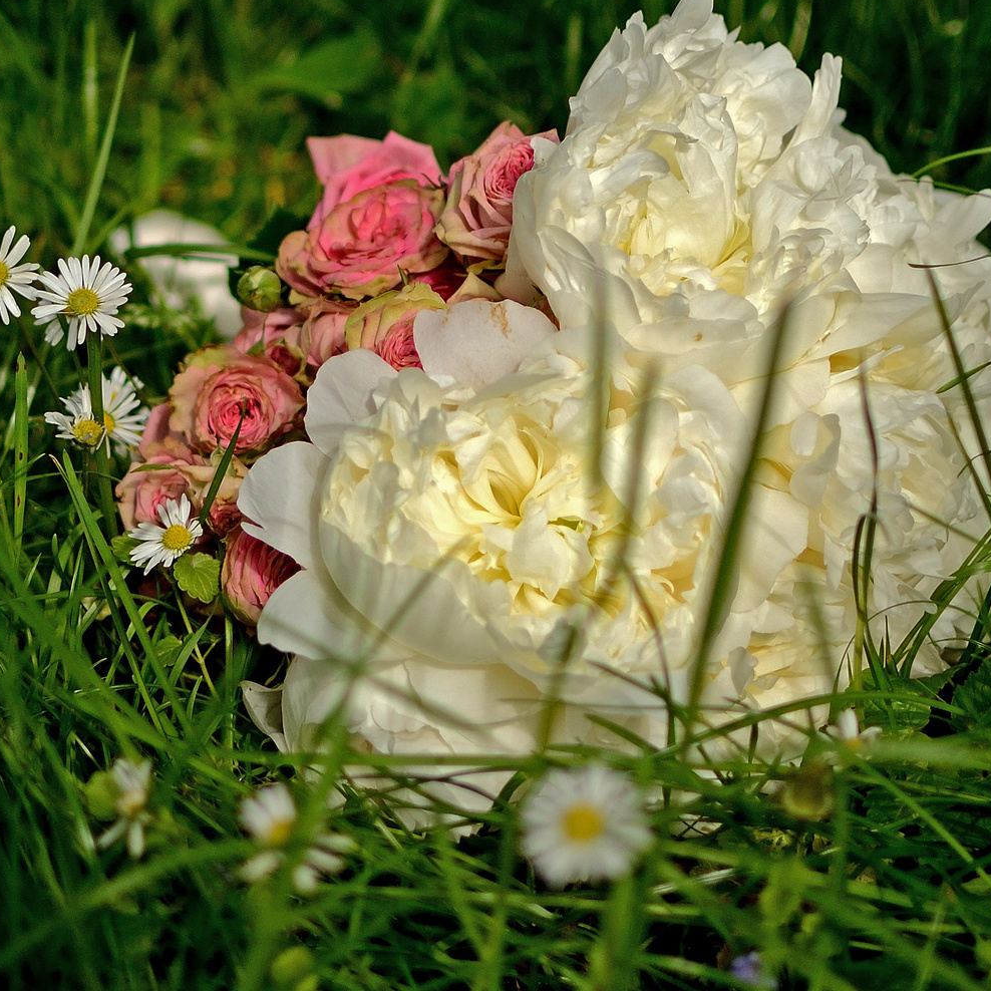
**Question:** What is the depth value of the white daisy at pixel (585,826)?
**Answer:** 301mm

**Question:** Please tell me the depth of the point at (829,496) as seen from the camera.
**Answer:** 370mm

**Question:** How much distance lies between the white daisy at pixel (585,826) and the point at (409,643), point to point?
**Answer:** 73mm

